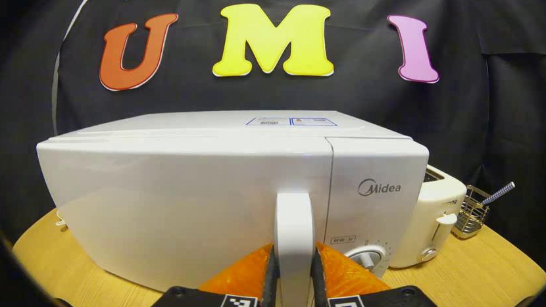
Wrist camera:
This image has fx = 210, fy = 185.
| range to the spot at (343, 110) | 541 millimetres. |
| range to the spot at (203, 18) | 477 millimetres. |
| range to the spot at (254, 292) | 78 millimetres. |
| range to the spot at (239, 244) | 134 millimetres. |
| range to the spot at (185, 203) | 126 millimetres. |
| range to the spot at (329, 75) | 526 millimetres. |
